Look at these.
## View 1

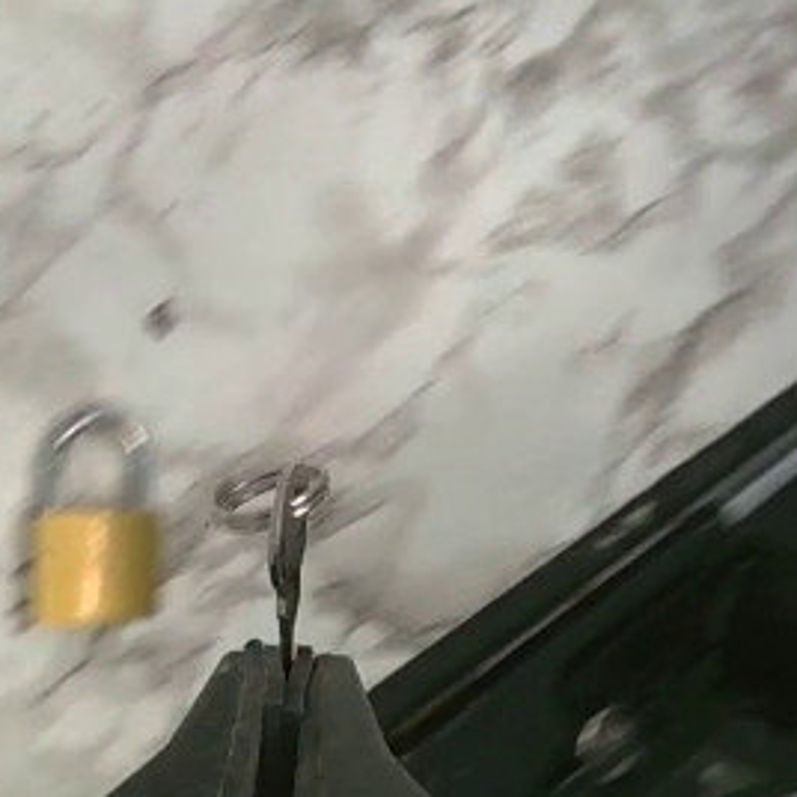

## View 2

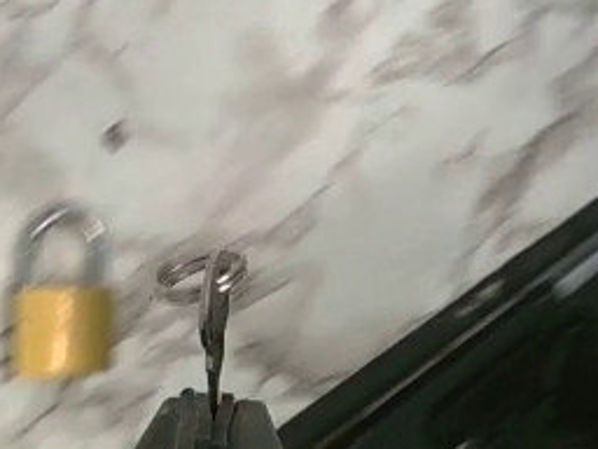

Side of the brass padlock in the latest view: left.
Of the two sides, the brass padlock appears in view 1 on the left.
